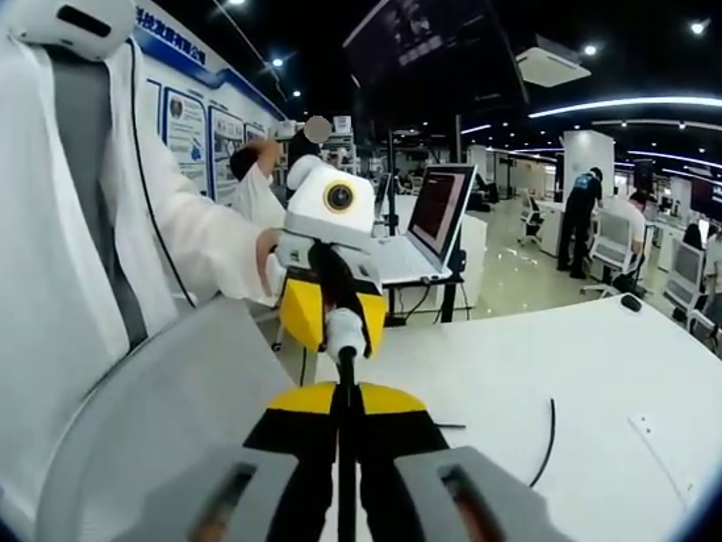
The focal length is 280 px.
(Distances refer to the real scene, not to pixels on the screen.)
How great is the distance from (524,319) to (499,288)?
2.155 meters

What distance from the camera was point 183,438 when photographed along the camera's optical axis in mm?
199

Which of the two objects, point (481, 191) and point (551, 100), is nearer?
point (551, 100)

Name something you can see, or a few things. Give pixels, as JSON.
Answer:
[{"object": "cable", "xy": [347, 367]}]

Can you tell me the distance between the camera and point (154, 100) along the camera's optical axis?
1242mm

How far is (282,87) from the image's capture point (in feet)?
11.473

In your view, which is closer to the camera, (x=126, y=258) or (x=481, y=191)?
(x=126, y=258)

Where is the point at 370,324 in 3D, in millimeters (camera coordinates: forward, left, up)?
(157, -5, -31)

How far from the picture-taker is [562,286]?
2.521 m

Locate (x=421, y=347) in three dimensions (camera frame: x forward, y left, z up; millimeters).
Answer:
(581, -133, -169)

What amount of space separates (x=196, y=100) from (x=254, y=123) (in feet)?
4.474

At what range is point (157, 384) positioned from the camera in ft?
0.651

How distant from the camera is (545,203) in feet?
11.429

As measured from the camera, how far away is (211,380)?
0.876 feet

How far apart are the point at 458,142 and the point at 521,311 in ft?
6.603

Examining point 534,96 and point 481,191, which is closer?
point 534,96

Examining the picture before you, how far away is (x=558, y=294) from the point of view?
2.360 meters

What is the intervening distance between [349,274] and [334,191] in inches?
2.97
